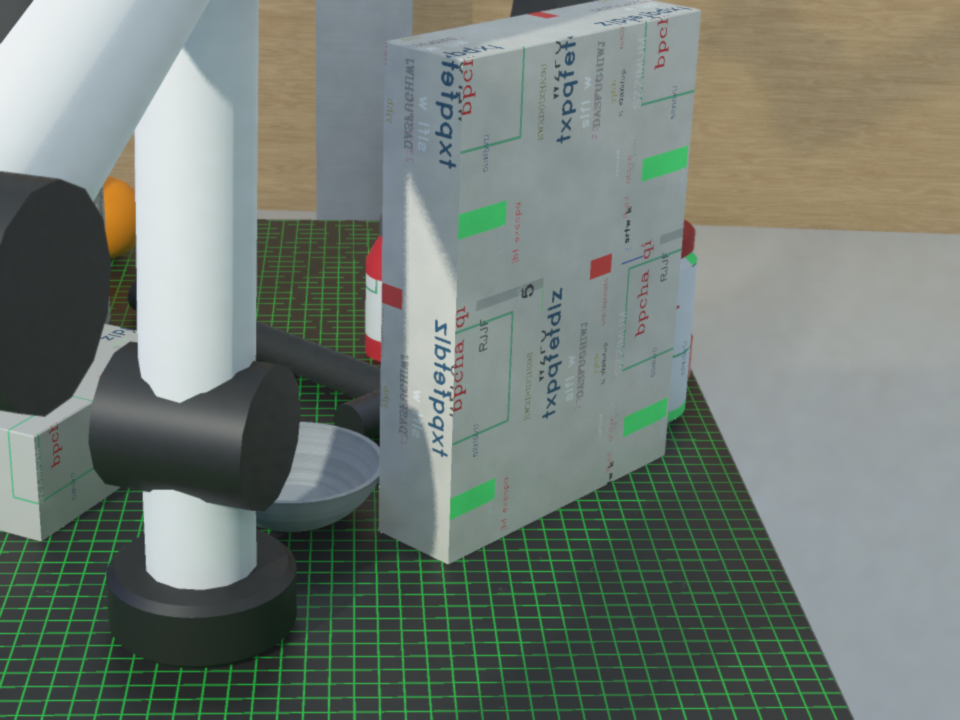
The distance from the camera to the box located at (529,263) is 922 millimetres.
Ranking point (850,39) and point (157,521) by depth, the farther comes out as point (850,39).
Comparing point (86,394) and point (159,563), the more distant object is point (86,394).
From where the picture was taken, point (478,531) is about 956 millimetres away.
In camera coordinates, point (829,201) has a depth of 3701 millimetres.
The depth at point (675,179) is 1003 millimetres.
